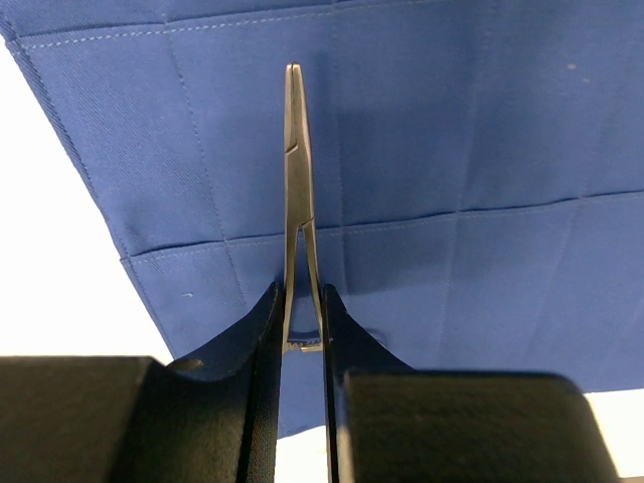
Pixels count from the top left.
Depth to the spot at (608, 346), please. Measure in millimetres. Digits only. 186
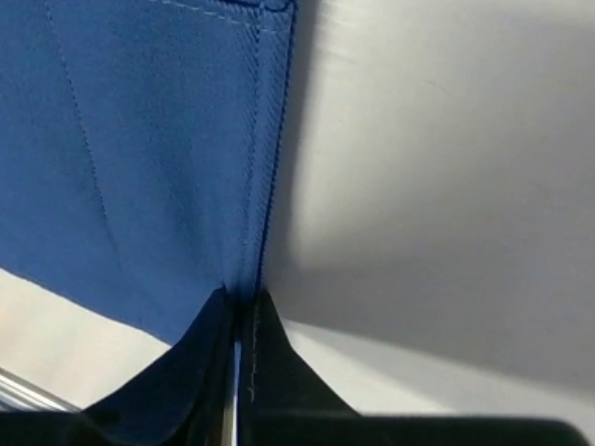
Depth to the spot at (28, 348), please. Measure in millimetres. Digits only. 283
